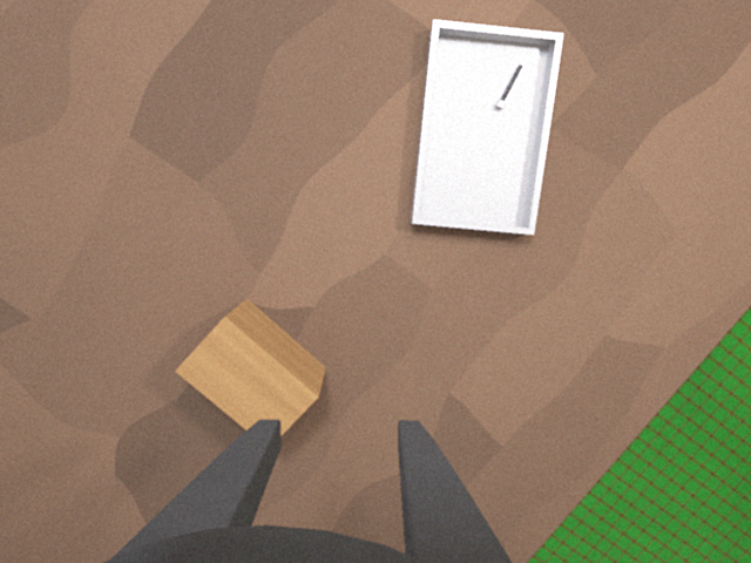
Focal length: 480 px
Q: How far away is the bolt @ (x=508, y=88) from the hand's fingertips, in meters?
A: 0.195 m
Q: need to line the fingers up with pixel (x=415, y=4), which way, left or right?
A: right
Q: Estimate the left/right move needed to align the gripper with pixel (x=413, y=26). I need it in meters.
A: right by 0.027 m
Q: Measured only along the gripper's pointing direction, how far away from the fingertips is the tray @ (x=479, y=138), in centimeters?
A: 14.2 cm
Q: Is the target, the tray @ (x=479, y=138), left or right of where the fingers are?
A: right
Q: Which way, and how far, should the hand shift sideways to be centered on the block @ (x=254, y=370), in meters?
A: left by 0.049 m
